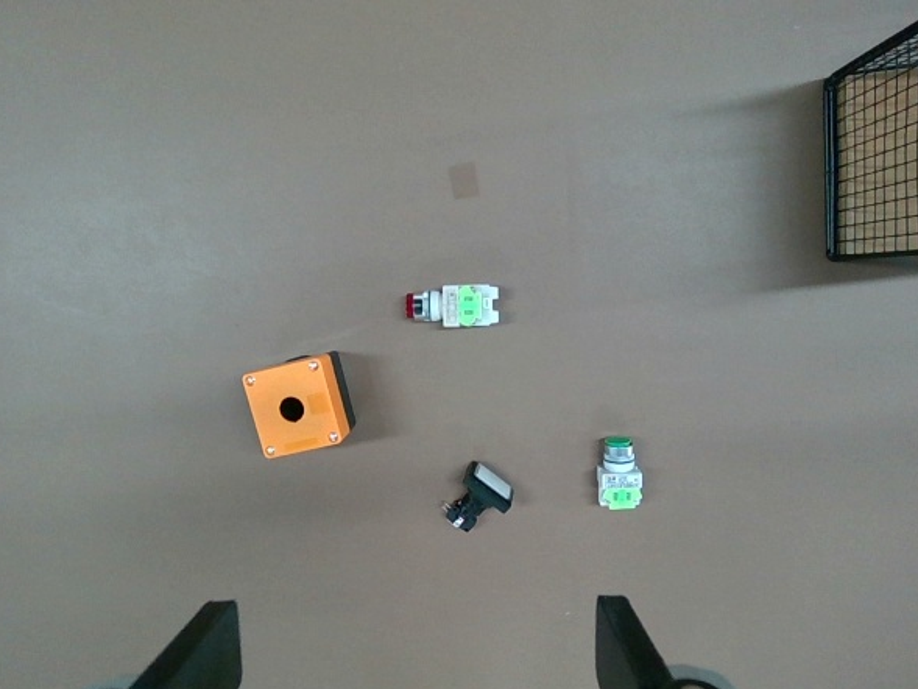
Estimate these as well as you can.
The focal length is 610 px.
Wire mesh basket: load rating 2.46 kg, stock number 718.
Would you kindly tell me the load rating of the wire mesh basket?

The load rating of the wire mesh basket is 2.46 kg.

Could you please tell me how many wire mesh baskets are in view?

Just one.

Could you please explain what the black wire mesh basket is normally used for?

It is normally used for holding or storing items.

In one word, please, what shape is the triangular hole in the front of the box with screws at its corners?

Round.

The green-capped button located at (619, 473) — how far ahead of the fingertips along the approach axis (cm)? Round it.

about 39 cm

